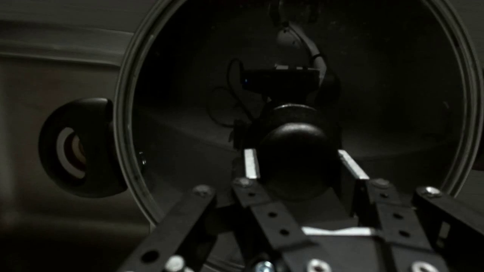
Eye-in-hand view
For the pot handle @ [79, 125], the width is 5.8 cm.
